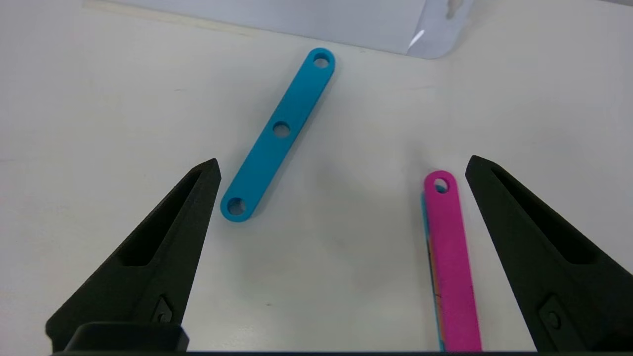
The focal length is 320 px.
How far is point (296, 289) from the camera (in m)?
0.182
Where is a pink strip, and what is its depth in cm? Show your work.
Pixel: (449, 252)
Opposite edges: (433, 264), (468, 259)
Size in the image = √((468 − 433)² + (264 − 259)²) = 35 px
Real size ≈ 2.1 cm
Depth = focal length × real size ÷ size in the image = 320 × 2.1 ÷ 35 = 19.2 cm
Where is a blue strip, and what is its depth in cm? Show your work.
Pixel: (260, 166)
Opposite edges: (229, 219), (329, 51)
Size in the image = √((329 − 229)² + (219 − 51)²) = 196 px
Real size ≈ 12.2 cm
Depth = focal length × real size ÷ size in the image = 320 × 12.2 ÷ 196 = 19.9 cm
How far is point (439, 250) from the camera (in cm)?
18.6
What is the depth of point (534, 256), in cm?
8.6
